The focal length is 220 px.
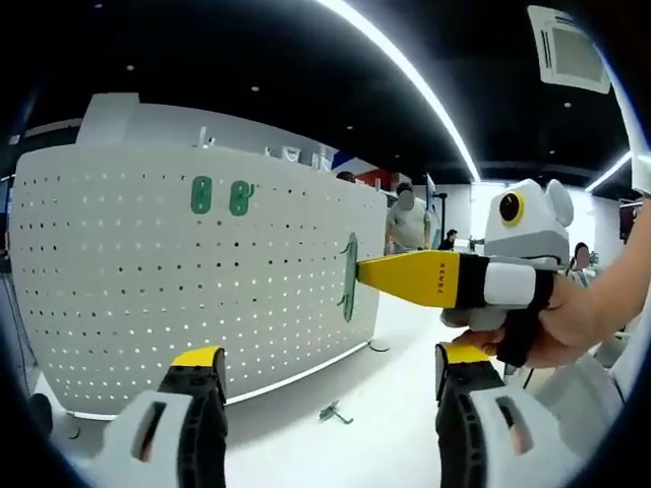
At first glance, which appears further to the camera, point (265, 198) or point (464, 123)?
point (464, 123)

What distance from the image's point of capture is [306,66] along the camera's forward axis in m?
1.695

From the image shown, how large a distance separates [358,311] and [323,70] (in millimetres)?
2475

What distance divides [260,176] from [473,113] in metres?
3.447

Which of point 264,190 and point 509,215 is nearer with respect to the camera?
point 509,215

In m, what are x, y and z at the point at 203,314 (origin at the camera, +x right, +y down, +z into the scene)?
(-0.157, 0.084, 0.231)

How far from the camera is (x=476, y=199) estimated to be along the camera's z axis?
15.421 ft

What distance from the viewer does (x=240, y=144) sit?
2519mm

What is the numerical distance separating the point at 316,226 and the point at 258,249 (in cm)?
10.8

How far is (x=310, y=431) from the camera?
0.224m

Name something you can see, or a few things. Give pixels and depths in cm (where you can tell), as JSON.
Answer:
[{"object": "white table", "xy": [305, 437]}, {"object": "white perforated mounting plate", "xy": [183, 275], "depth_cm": 21.1}, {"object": "green hook assembly", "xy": [349, 275]}]

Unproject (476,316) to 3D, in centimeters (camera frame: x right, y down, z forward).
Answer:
(8.3, 3.9, 9.6)

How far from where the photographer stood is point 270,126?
9.118 ft

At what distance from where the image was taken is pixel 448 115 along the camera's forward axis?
6.724 feet

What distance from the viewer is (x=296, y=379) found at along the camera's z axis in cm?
34.7

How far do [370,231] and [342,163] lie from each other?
382.0cm

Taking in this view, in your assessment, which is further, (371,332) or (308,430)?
(371,332)

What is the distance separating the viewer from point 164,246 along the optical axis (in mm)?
191
